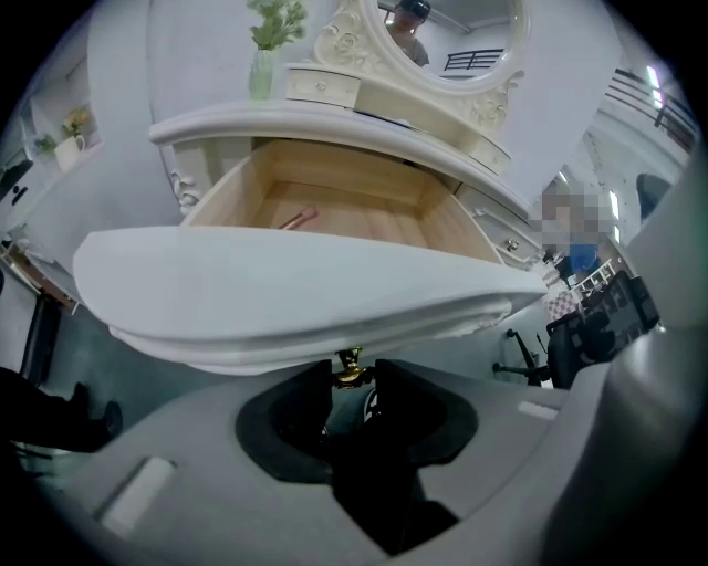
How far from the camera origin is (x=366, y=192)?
1.009ft

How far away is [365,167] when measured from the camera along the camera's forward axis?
26.3 cm

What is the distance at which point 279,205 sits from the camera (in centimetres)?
24.8

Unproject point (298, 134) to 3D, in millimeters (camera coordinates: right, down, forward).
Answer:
(-64, -165, 148)

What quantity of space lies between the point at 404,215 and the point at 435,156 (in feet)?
0.418

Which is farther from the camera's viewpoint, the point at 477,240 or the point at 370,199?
the point at 370,199

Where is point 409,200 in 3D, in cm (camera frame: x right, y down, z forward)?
(11.4, -16.6, 32.0)

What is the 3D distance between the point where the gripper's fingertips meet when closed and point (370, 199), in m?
0.286

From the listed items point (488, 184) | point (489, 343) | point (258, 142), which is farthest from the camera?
point (489, 343)

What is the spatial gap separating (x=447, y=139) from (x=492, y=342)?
1208 millimetres

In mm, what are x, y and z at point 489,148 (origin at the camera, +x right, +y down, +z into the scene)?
(439, -431, 371)

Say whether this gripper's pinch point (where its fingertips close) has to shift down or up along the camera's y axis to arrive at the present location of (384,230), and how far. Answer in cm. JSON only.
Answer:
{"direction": "up", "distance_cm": 13.7}

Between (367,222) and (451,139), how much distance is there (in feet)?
1.700

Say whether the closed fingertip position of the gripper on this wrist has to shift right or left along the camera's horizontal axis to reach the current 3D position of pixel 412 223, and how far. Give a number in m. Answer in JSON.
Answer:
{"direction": "right", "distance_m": 0.101}

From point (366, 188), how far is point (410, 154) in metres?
0.127

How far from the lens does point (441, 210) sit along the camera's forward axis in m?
0.262

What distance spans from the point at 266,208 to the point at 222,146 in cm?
11.3

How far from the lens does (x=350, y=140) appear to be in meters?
0.164

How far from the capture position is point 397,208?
310 millimetres

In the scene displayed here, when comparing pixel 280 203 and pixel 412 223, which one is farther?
pixel 412 223

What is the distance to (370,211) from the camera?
0.287 metres

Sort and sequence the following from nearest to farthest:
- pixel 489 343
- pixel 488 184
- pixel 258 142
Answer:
1. pixel 258 142
2. pixel 488 184
3. pixel 489 343

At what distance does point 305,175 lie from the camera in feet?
0.891

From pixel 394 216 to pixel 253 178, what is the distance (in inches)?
9.51

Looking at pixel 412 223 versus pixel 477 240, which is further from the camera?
pixel 412 223

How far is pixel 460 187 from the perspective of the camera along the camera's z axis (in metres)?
0.242

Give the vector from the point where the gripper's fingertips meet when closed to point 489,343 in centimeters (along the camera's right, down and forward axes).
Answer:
(89.4, 37.1, 79.6)
